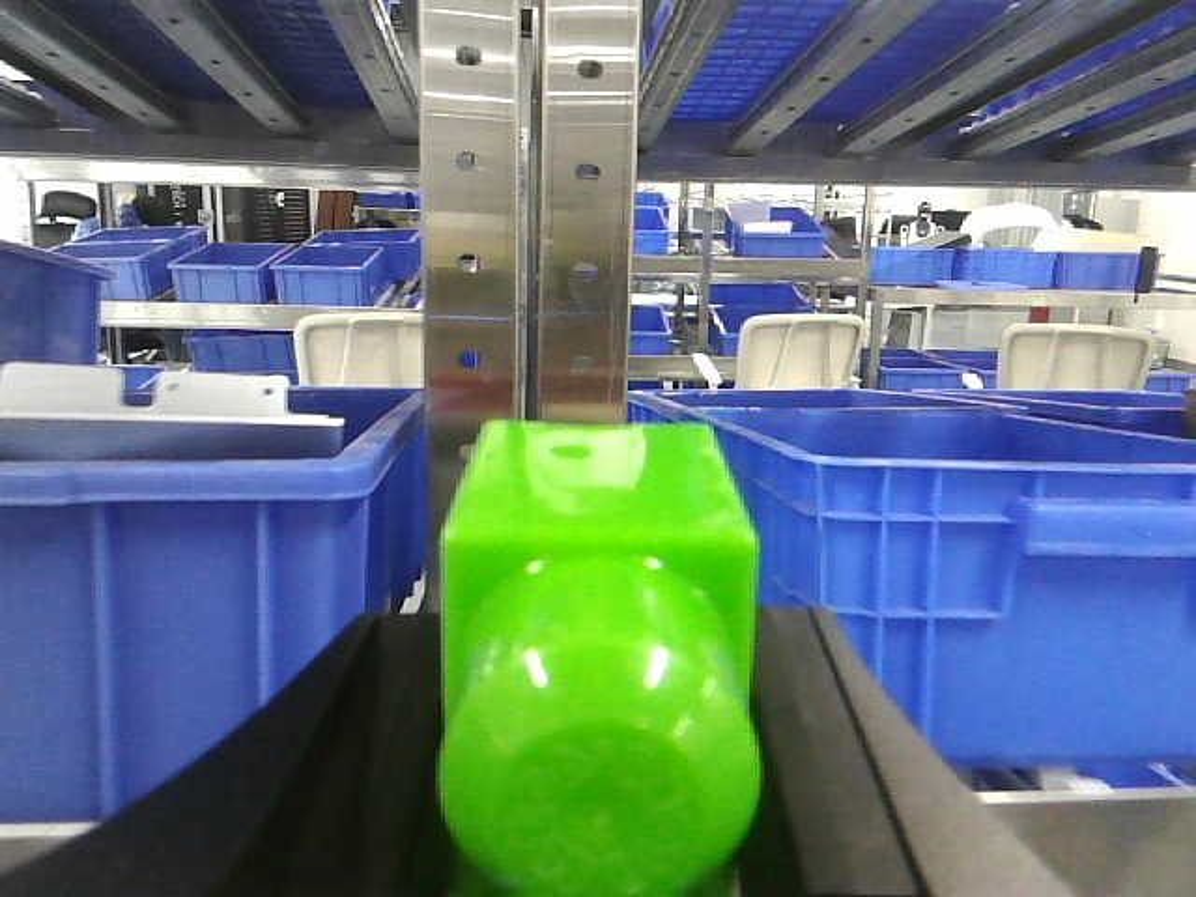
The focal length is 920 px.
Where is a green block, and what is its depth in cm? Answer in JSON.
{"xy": [598, 619], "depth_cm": 7.8}
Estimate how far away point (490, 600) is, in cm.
8.3
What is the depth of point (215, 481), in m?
0.349
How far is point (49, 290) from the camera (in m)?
0.915
